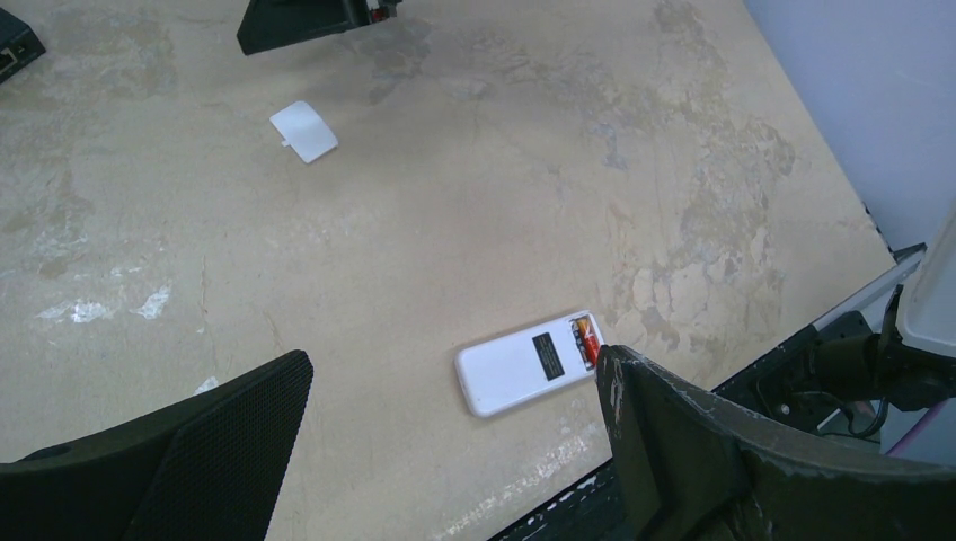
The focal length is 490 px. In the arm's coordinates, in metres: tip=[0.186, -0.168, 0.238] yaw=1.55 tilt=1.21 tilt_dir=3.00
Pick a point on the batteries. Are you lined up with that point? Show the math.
Batteries: pixel (583, 339)
Where the gripper would land if lowered vertically: (374, 408)
Gap right in the image ≈ 0.170 m
Gap up in the image ≈ 0.062 m
Image right, in the arm's axes = (cos(yaw), sin(yaw)) = (cos(1.55), sin(1.55)) = (0.021, 1.000)
Image up, in the arm's axes = (-sin(yaw), cos(yaw)) = (-1.000, 0.021)
Move = gap right × image right + gap up × image up = 0.170 × (0.021, 1.000) + 0.062 × (-1.000, 0.021) = (-0.058, 0.171) m
New position = tip + move = (0.186, -0.168) + (-0.058, 0.171) = (0.128, 0.003) m
Distance to move = √((-0.058)² + 0.171²) = 0.181 m
Lined up (within 0.02 m)? 0.181 ≥ 0.02, so no
